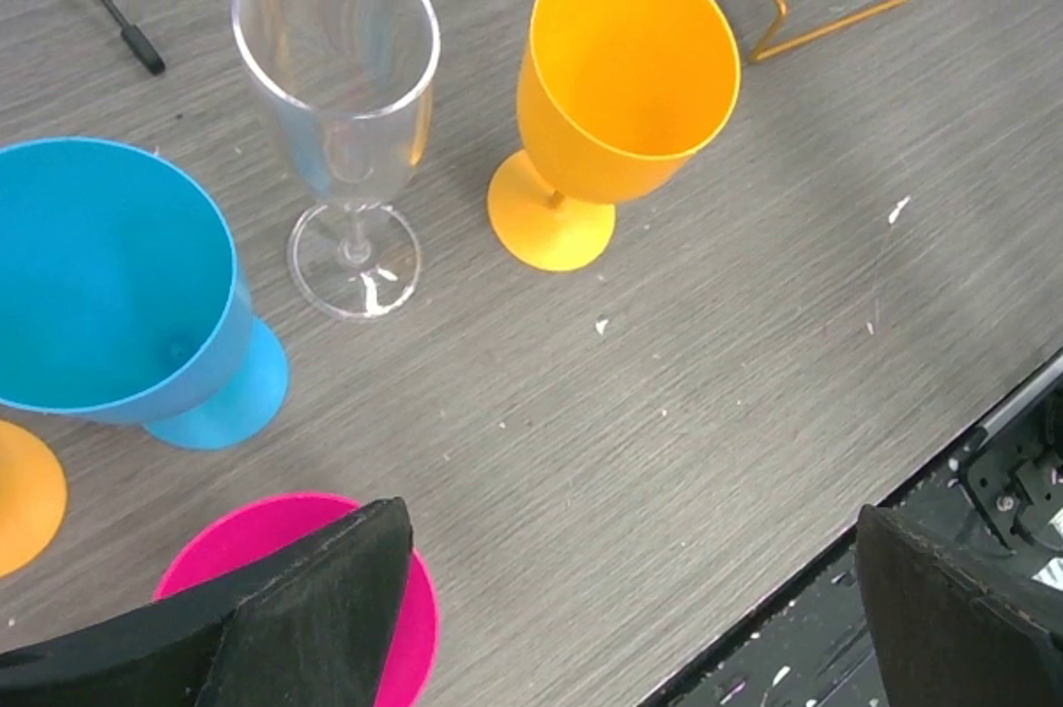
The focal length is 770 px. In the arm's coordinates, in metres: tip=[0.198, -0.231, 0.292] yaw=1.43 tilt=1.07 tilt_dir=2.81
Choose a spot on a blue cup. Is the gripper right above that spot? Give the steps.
Blue cup: at (68, 280)
Where the gripper would land: (465, 538)
Error right in the image: about -0.158 m
Error up in the image: about 0.091 m
Image right, in the arm's axes = (cos(yaw), sin(yaw)) = (cos(1.43), sin(1.43)) = (0.140, 0.990)
Image up, in the arm's axes = (-sin(yaw), cos(yaw)) = (-0.990, 0.140)
Move = error right * image right + error up * image up = -0.158 * (0.140, 0.990) + 0.091 * (-0.990, 0.140) = (-0.112, -0.144) m
Target = tip + move = (0.198, -0.231) + (-0.112, -0.144) = (0.086, -0.375) m
Distance to move = sqrt((-0.112)^2 + (-0.144)^2) = 0.182 m
Lined up (within 0.02 m)? 0.182 >= 0.02, so no
